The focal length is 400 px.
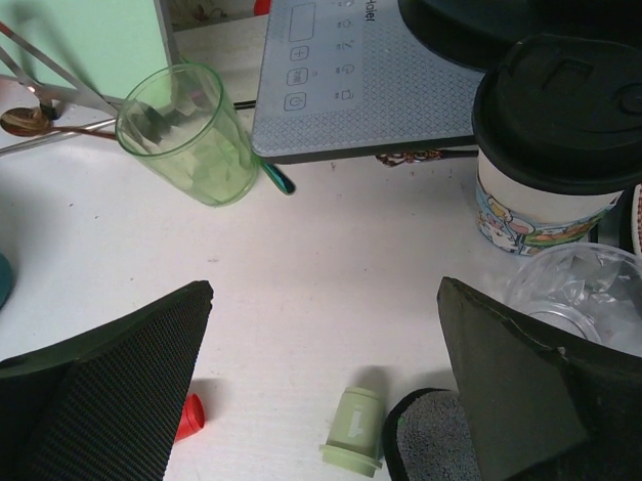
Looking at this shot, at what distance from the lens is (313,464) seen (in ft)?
0.801

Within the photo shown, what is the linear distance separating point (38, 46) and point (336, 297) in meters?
0.355

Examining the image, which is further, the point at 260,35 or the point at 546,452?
the point at 260,35

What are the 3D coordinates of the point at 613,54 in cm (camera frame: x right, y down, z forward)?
(12.8, -8.1, 17.3)

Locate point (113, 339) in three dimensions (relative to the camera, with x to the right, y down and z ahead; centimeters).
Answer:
(-4.7, 2.2, 9.0)

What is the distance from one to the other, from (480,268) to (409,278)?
48 millimetres

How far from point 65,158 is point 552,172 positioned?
0.447 meters

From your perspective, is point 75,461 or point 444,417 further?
point 444,417

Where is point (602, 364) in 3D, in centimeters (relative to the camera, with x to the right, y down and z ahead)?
(4.9, 2.2, 6.8)

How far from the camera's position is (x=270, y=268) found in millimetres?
307

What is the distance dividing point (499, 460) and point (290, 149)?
23.6cm

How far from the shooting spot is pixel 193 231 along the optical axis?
1.114 feet

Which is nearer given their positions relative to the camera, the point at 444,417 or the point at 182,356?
the point at 182,356

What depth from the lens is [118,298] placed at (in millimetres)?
329

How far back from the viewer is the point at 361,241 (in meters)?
0.299

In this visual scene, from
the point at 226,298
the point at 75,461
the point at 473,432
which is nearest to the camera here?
the point at 75,461

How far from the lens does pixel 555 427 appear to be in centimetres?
7.2

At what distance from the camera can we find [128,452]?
0.091 m

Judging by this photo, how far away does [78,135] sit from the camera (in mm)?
429

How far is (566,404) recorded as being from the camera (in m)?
0.069

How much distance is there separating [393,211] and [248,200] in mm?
122

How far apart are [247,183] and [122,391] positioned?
0.852 feet

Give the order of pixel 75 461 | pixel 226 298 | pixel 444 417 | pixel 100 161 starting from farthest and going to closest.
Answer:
pixel 100 161 > pixel 226 298 > pixel 444 417 > pixel 75 461
